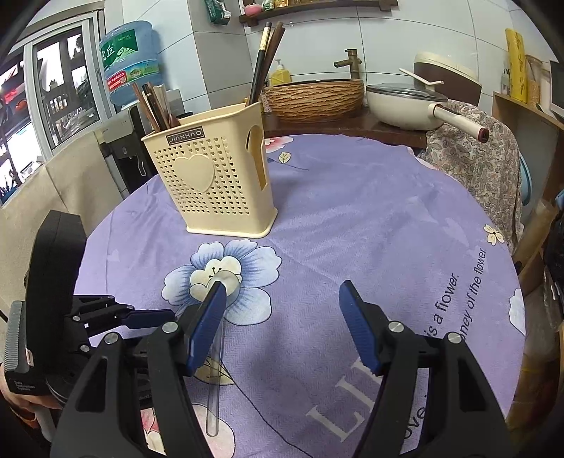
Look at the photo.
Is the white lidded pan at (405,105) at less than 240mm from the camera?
Nope

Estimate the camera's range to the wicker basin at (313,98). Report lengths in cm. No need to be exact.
That's 60cm.

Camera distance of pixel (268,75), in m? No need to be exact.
I'd say 0.95m.

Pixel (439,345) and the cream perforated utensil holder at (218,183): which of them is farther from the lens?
Farther: the cream perforated utensil holder at (218,183)

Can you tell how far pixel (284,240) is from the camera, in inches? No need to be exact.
Looks like 10in.

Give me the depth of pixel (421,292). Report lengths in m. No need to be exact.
The camera is 0.17m from pixel (421,292).

